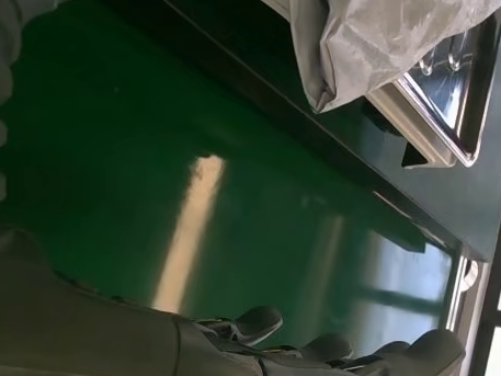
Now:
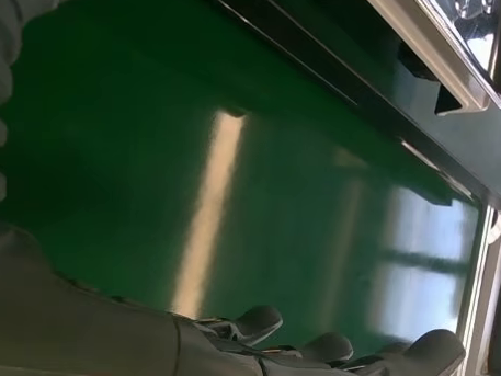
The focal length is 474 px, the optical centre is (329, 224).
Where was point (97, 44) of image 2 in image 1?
[47, 91]
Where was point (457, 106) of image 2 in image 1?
[424, 162]
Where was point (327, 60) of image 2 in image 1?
[292, 112]
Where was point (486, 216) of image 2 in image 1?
[459, 265]
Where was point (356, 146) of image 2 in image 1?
[325, 194]
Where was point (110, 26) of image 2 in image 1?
[62, 73]
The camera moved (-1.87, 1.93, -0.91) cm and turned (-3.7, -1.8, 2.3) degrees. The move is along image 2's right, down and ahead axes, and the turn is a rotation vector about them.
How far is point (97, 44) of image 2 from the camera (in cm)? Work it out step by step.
Match in image 1: (47, 91)
Lens distortion: small
Without the rotation = (47, 91) rotated by (3.7, 1.8, -2.3) degrees = (56, 71)
Disparity in x = 56 − 97 = -41 px
Pixels from centre = 56 − 329 = -273 px
Depth = (focal length × move right − pixels from centre × move ahead) / disparity = (474 × (-1.87) − (-273) × (-0.91)) / (-41) = (-886.38 − 248.43) / (-41) = -1134.81 / (-41) = 27.7 cm
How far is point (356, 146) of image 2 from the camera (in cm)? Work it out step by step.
Match in image 1: (325, 194)
Lens distortion: small
Without the rotation = (325, 194) rotated by (3.7, 1.8, -2.3) degrees = (338, 163)
Disparity in x = 338 − 356 = -18 px
Pixels from centre = 338 − 329 = 9 px
Depth = (focal length × move right − pixels from centre × move ahead) / disparity = (474 × (-1.87) − 9 × (-0.91)) / (-18) = (-886.38 − (-8.19)) / (-18) = -878.19 / (-18) = 48.8 cm
